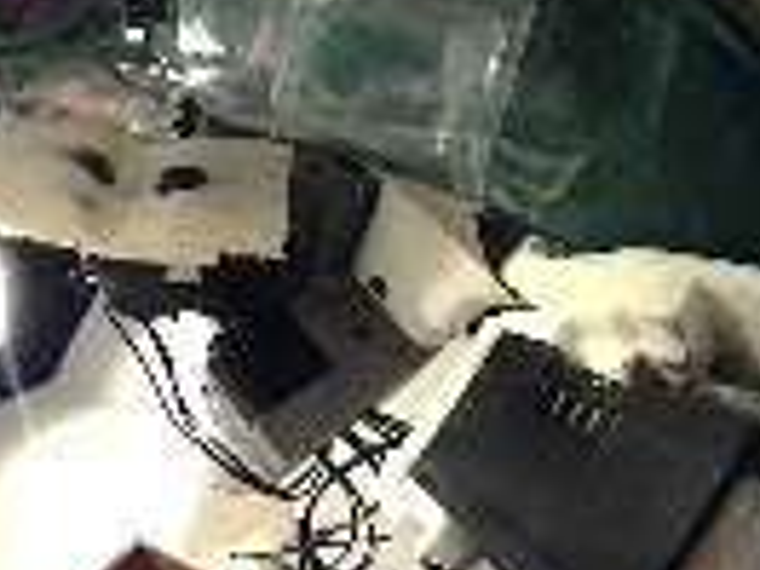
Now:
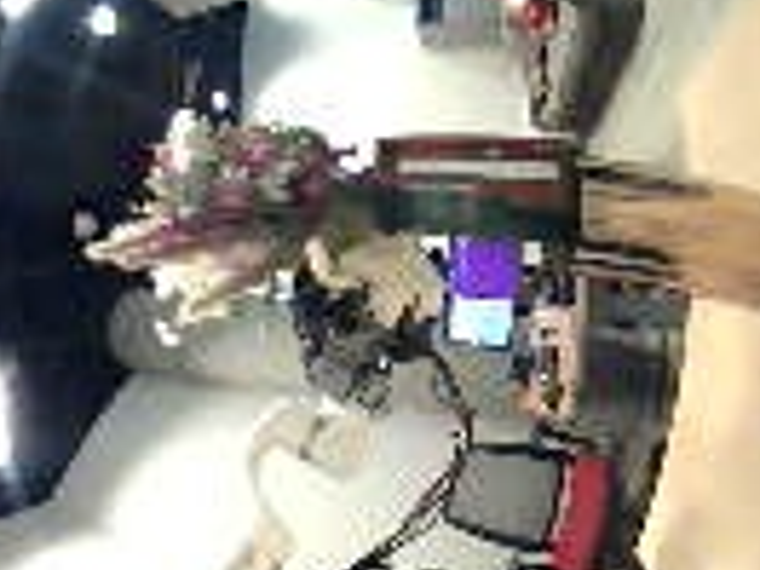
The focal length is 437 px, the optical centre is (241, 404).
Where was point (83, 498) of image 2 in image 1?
[87, 369]
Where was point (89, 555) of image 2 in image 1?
[96, 426]
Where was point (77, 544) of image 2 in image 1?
[83, 417]
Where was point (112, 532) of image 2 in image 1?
[117, 401]
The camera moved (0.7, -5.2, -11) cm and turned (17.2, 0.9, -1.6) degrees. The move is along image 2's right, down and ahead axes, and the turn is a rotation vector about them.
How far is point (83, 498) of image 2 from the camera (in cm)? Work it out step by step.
Same point in image 1: (87, 369)
Lens distortion: small
With the camera's turn undone = (87, 369) rotated by (-17.2, -0.9, 1.6) degrees = (75, 497)
Disparity in x = 75 − 83 = -8 px, too small to triangulate
Estimated depth ≈ 248.8 cm
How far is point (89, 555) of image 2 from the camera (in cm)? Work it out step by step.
Same point in image 1: (96, 426)
Lens distortion: too large to triangulate
Estimated depth ≈ 207.8 cm
